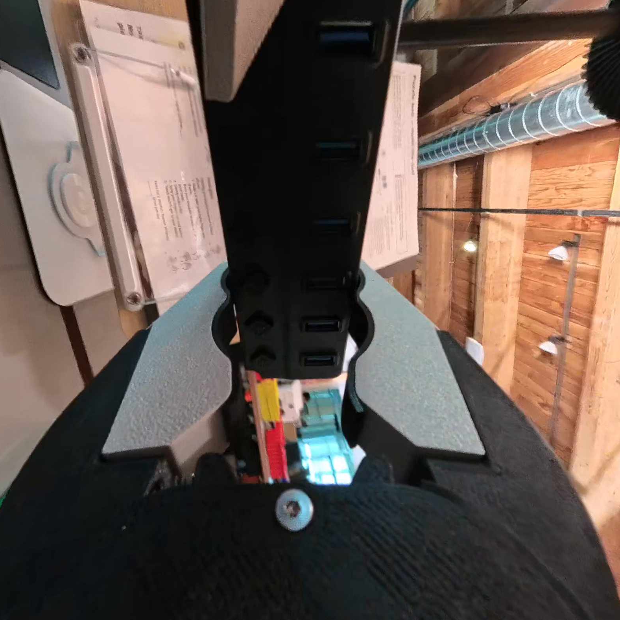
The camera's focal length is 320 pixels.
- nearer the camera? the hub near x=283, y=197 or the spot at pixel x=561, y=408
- The hub near x=283, y=197 sits closer.
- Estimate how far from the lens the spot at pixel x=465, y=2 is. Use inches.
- 134.6 in.
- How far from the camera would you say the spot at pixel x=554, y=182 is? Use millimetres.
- Estimated at 2832 mm.
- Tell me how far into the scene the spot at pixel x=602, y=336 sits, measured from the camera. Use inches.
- 89.2 in or so.
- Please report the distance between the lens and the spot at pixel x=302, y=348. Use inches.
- Around 5.2 in.
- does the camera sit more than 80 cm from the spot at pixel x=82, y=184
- no
